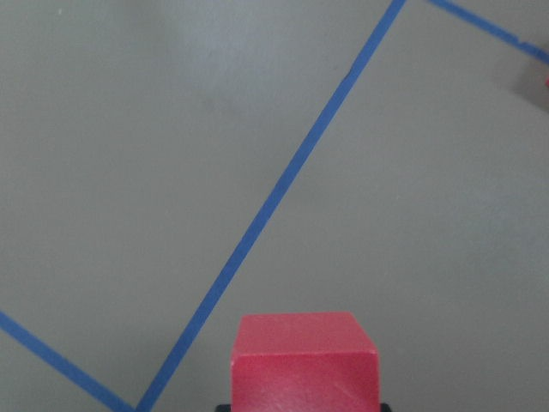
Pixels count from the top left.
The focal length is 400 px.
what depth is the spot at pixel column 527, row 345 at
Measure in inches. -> about 11.4 inches
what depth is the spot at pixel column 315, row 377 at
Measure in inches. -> about 5.2 inches
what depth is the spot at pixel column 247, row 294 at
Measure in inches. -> about 11.8 inches
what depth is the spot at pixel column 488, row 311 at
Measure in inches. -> about 11.5 inches
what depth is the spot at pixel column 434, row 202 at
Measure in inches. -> about 12.2 inches
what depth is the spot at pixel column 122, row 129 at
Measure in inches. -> about 12.8 inches
